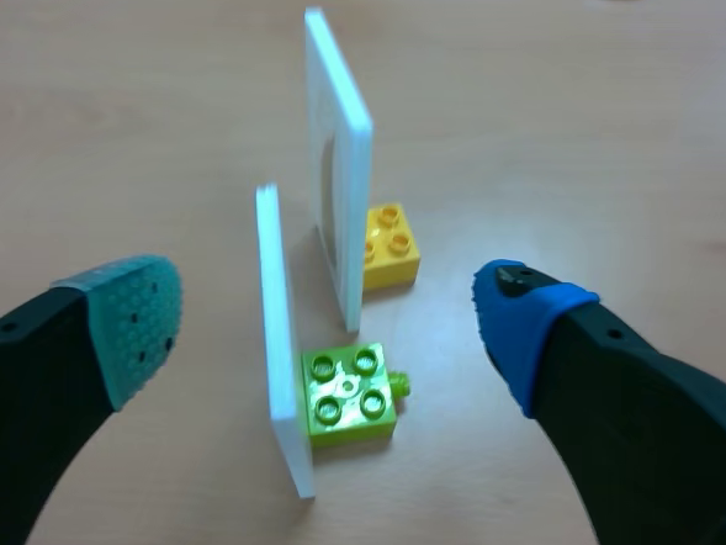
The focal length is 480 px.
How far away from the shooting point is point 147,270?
11.7 centimetres

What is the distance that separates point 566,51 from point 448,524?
0.33m

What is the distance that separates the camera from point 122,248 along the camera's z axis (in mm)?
247

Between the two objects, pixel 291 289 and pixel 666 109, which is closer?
pixel 291 289

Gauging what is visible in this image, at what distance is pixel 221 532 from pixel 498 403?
123 millimetres

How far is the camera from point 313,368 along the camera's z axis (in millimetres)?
186

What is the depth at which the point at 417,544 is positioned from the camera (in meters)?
0.18

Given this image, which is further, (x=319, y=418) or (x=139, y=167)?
(x=139, y=167)

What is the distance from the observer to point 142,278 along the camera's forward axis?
0.12 meters

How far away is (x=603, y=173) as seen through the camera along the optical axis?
280 mm

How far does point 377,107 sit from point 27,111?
0.22m

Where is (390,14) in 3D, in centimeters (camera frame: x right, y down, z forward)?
(2.1, -19.7, 36.2)

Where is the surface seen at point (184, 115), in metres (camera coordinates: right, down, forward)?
(-0.111, -0.098, 0.299)

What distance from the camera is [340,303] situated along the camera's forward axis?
0.712 ft

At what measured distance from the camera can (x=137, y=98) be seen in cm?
30.6

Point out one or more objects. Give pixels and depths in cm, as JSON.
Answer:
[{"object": "green brick", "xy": [349, 396], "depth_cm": 18.3}, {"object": "yellow brick", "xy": [390, 245], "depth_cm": 21.5}]

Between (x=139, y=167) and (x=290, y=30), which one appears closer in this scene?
(x=139, y=167)

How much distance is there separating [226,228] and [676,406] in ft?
0.74
